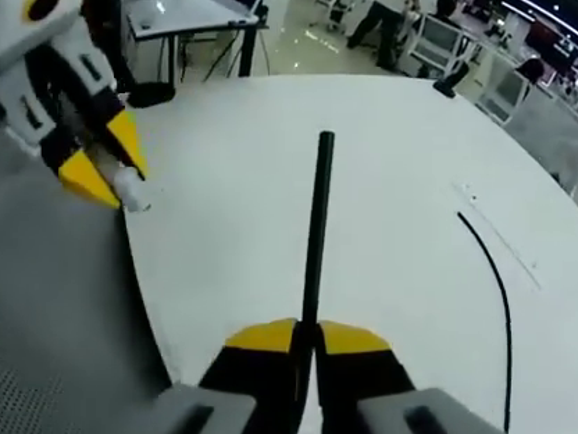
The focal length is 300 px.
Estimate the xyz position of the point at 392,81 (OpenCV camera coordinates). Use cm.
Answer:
(34.1, -45.1, 86.1)

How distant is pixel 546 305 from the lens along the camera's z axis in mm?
368

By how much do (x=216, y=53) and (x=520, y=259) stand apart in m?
2.868

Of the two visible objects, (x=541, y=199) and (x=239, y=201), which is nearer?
(x=239, y=201)

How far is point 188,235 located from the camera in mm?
350

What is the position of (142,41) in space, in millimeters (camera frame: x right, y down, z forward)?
(-279, -313, 421)

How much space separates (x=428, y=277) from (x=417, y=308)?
56 millimetres

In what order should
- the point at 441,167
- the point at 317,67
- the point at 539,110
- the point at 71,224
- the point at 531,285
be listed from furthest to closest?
the point at 317,67 > the point at 539,110 > the point at 441,167 > the point at 531,285 > the point at 71,224

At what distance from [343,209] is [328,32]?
16.174 ft

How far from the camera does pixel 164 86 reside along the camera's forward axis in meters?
0.532

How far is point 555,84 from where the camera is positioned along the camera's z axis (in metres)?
1.840

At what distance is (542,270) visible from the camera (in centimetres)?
42.3

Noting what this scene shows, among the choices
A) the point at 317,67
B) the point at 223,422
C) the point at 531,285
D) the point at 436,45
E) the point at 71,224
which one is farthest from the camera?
the point at 317,67

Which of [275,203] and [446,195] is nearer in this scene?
[275,203]

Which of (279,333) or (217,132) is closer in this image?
(279,333)

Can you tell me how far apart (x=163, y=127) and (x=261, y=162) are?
195mm

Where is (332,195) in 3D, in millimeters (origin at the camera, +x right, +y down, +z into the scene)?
(67, -33, 446)

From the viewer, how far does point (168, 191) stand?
0.386m

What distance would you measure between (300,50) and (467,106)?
2.914 metres

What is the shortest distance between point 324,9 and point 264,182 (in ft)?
17.694

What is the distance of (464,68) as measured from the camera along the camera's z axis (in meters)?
2.574

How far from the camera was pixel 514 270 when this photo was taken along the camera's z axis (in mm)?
411

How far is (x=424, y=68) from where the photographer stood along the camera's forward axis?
112.25 inches
